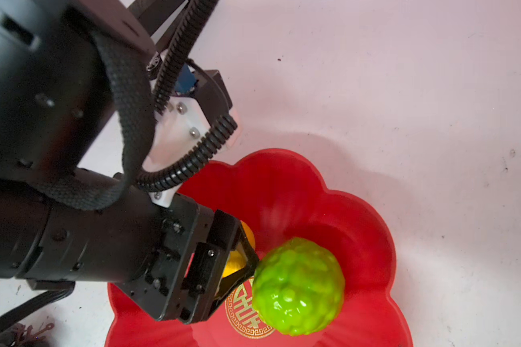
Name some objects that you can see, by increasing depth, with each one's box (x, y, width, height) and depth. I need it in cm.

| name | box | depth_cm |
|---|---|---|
| green bumpy fruit | [252, 237, 93, 99] | 19.4 |
| yellow fruit | [222, 221, 34, 57] | 21.1 |

